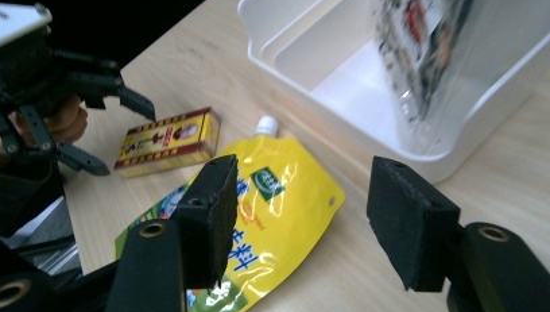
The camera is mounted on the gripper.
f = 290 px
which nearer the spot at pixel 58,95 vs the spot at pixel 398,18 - The spot at pixel 398,18.
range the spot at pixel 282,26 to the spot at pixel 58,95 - 229 mm.
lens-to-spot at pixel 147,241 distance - 62 mm.
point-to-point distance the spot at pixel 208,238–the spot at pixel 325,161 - 197 mm.
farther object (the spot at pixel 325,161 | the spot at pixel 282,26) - The spot at pixel 282,26.
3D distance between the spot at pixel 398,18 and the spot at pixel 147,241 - 223 mm.
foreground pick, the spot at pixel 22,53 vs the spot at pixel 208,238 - The spot at pixel 208,238.
